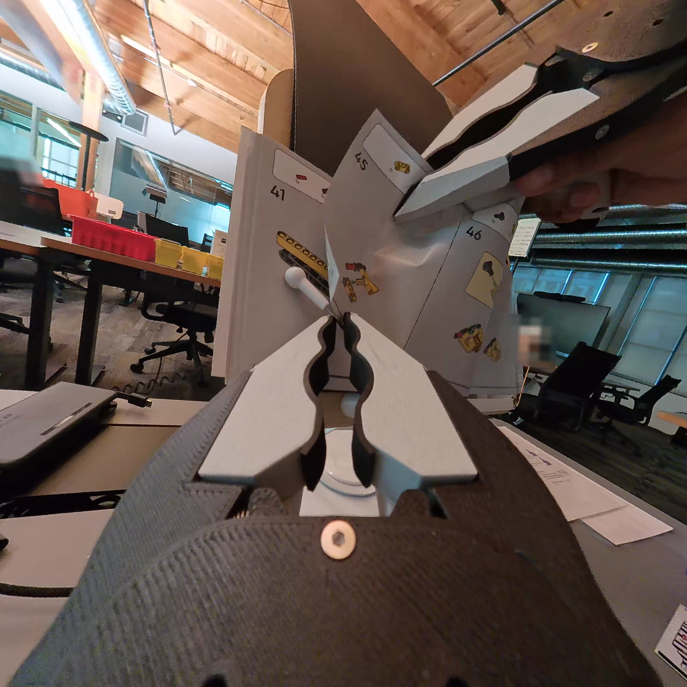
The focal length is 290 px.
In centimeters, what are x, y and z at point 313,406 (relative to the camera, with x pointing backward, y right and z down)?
(-8.1, -0.8, 1.8)

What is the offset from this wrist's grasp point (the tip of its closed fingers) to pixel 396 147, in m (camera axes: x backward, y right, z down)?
(-0.015, 0.031, -0.099)

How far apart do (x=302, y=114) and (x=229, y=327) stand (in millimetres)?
146

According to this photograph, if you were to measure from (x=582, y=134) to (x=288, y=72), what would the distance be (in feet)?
0.550

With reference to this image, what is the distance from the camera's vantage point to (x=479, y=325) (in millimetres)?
208

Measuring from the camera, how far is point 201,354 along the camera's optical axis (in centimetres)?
239.7

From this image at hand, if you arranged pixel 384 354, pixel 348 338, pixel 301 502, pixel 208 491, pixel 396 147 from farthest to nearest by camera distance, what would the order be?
pixel 301 502 > pixel 396 147 > pixel 348 338 > pixel 384 354 > pixel 208 491

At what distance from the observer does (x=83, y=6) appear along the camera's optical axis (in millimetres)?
2712

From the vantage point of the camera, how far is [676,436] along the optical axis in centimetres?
348.3

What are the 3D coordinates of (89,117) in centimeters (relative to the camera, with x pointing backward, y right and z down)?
(-442.3, -389.0, -347.3)

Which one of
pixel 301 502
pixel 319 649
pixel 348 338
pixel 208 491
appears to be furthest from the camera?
pixel 301 502

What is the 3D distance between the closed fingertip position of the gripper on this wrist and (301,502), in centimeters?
20.1

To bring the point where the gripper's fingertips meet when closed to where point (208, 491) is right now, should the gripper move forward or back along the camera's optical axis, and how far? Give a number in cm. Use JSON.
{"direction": "back", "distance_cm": 9.1}

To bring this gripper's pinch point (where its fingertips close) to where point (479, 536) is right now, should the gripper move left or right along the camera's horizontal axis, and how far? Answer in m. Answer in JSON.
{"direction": "right", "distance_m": 0.024}

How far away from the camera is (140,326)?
279.9cm

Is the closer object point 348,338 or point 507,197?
point 348,338

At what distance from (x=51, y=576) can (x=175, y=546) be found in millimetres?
203

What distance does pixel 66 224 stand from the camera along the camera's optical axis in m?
2.644

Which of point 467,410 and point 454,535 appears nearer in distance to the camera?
point 454,535

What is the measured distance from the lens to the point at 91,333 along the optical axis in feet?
4.771

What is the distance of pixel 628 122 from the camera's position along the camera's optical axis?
125 mm

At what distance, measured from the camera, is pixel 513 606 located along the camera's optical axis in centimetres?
4.3

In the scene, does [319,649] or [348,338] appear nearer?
[319,649]

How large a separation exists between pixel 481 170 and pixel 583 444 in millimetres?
3688

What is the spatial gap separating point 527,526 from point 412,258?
155 mm

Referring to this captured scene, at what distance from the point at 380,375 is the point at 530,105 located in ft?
0.544

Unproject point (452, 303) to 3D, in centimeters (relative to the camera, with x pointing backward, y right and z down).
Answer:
(-19.2, 7.2, -2.7)
